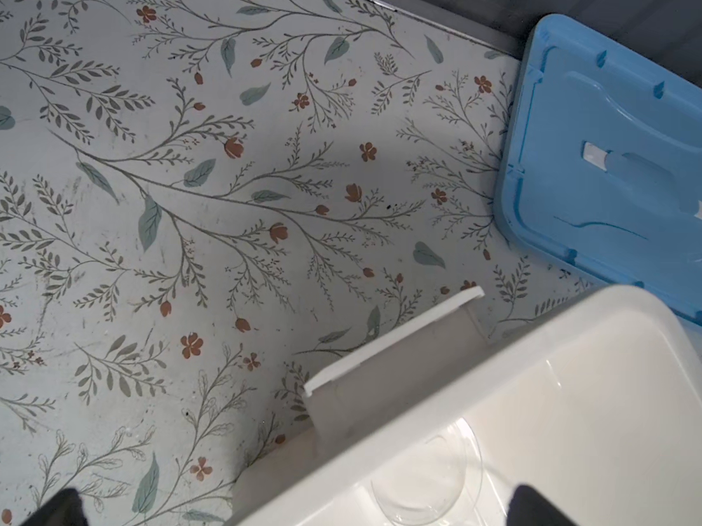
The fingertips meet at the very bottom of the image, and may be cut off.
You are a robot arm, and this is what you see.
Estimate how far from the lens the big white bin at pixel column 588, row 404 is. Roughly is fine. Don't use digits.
twenty-three centimetres
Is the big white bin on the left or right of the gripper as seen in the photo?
right
